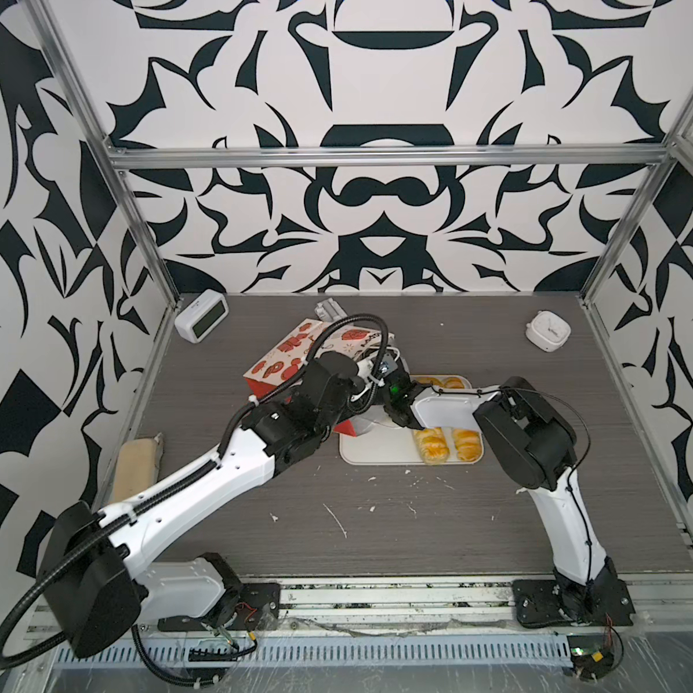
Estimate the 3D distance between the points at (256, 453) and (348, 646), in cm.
43.2
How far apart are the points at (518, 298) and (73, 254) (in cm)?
109.4
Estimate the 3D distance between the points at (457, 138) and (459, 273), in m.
0.38
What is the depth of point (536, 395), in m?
0.60
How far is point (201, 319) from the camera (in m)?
1.09
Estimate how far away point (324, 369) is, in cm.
55.9
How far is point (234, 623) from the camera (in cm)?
72.8
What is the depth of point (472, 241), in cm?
116.6
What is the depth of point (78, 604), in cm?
39.4
